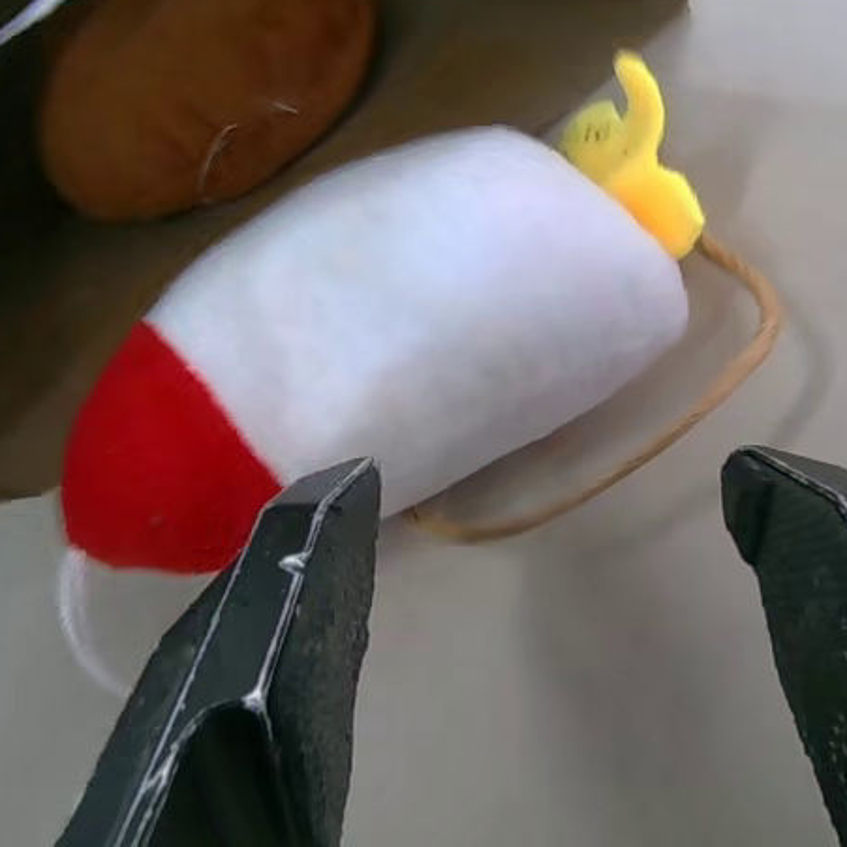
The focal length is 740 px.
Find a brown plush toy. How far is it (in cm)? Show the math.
Pixel: (200, 72)
Endpoints: (46, 83), (361, 83)
Size in the image = 361 - 46 = 315 px
Actual size ≈ 7.7 cm
Depth = focal length * actual size / size in the image = 740 * 7.7 / 315 = 18.1 cm
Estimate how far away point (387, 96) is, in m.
0.199
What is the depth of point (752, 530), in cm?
9.4
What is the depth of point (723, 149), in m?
0.167
